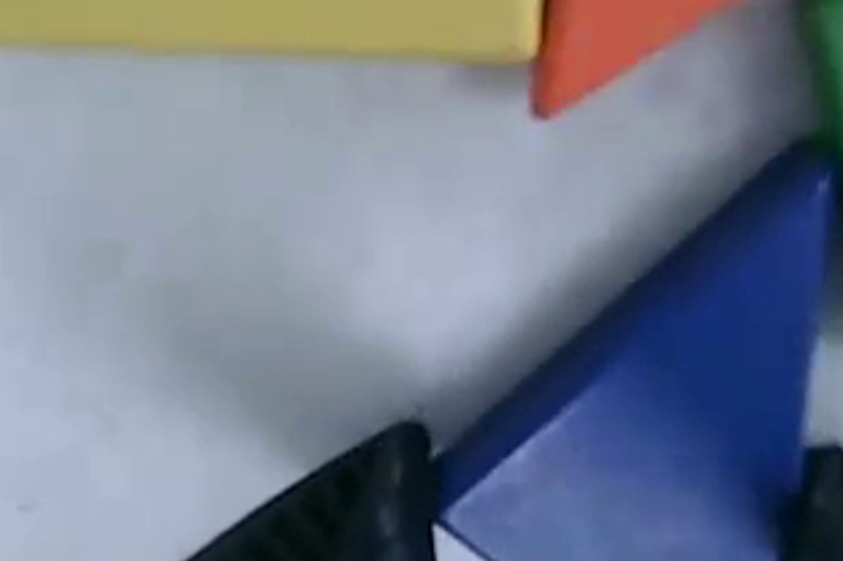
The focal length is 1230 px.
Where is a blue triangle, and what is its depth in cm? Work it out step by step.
Position in the image: (627, 483)
Edges: (485, 419), (800, 457)
Size in the image = √((800 − 485)² + (457 − 419)²) = 317 px
True size ≈ 3.3 cm
Distance = focal length × true size / size in the image = 1230 × 3.3 / 317 = 12.8 cm
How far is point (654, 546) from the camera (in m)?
0.131
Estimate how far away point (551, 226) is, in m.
0.124
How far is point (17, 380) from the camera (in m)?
0.132
